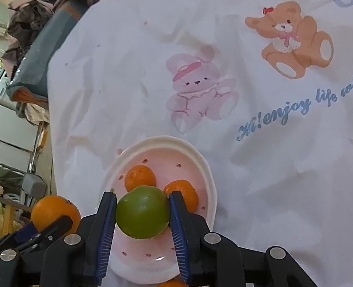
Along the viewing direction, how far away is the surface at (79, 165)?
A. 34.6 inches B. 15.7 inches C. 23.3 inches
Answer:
B
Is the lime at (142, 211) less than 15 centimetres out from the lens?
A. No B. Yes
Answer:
B
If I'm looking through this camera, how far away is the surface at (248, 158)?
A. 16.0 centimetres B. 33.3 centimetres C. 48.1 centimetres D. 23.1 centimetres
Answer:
D
